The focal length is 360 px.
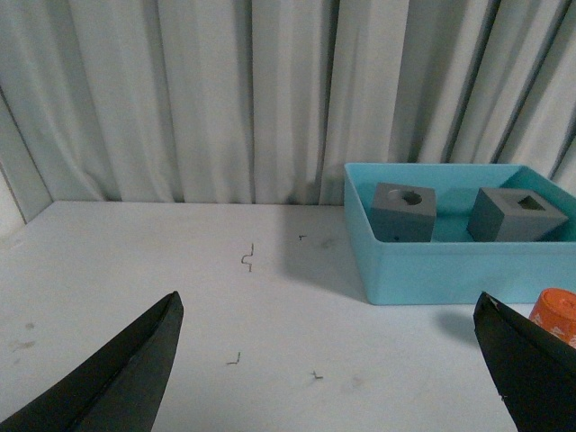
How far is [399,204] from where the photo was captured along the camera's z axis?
0.51 m

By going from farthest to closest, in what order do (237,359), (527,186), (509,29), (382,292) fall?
(527,186) > (509,29) > (382,292) > (237,359)

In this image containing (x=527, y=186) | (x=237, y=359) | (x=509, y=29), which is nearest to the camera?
(x=237, y=359)

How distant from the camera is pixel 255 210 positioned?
0.66 meters

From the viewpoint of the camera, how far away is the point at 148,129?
1.923ft

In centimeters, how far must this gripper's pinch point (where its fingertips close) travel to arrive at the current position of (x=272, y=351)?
32.5

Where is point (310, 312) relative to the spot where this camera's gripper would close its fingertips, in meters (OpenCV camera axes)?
(0.020, 0.093, 0.349)

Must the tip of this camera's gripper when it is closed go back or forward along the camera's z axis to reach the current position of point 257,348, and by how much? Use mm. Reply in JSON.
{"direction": "forward", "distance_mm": 301}

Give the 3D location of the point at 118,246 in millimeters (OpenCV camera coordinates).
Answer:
(-265, 39, 561)

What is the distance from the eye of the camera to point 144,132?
585 mm

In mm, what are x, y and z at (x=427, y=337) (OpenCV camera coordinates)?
(164, 137, 418)

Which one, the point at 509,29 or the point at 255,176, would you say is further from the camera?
the point at 255,176

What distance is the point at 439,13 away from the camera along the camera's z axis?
0.51m

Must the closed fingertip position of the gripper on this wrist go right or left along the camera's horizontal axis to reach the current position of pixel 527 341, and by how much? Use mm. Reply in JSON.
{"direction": "right", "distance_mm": 45}

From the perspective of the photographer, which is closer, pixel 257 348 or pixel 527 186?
pixel 257 348

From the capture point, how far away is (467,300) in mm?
458

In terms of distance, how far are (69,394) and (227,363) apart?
0.34 meters

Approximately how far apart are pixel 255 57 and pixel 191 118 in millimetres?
140

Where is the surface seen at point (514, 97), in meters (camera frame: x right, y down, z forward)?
(0.360, -0.196, 0.565)

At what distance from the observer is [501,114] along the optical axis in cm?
57.8

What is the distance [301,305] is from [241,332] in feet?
0.28

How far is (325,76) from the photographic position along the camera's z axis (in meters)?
0.55

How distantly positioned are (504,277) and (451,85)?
0.997ft

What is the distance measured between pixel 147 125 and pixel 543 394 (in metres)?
0.61

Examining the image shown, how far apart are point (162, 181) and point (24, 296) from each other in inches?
10.93

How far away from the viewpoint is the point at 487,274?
0.43 meters
